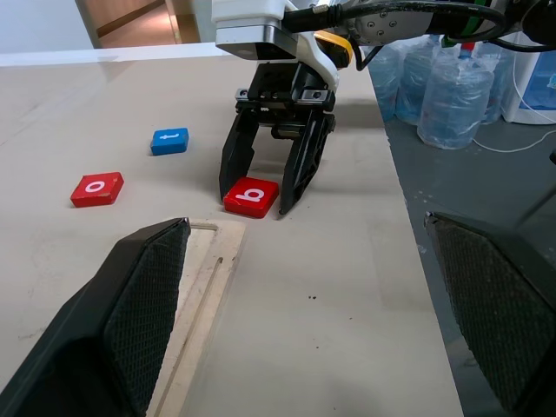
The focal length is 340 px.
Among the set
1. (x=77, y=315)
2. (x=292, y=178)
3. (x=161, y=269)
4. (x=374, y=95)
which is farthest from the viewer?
(x=374, y=95)

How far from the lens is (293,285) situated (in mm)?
192

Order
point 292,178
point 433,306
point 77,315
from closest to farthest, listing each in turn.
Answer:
point 77,315
point 433,306
point 292,178

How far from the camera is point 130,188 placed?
275 mm

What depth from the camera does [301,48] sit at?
0.722 ft

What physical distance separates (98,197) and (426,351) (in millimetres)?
240

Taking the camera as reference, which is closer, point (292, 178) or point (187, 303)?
point (187, 303)

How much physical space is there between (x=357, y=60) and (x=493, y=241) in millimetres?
246

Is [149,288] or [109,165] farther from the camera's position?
[109,165]

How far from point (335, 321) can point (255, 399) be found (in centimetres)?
5.4

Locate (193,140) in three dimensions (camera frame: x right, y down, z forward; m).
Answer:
(-0.085, -0.068, 0.332)

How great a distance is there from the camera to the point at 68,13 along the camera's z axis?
101.3 cm

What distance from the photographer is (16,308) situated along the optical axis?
0.190 metres

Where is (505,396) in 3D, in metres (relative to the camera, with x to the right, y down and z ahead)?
(0.045, 0.038, 0.068)

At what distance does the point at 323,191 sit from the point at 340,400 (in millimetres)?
148

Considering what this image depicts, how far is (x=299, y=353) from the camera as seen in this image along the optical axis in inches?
6.32

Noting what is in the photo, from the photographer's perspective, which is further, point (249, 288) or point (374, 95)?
point (374, 95)

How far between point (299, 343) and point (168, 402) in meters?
0.063

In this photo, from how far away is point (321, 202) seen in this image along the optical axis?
0.809ft

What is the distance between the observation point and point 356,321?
0.172 m

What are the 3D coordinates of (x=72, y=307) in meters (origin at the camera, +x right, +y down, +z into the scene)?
(-0.038, 0.018, 0.061)

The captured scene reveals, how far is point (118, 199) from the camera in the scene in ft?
0.869

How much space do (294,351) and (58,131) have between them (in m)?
0.364
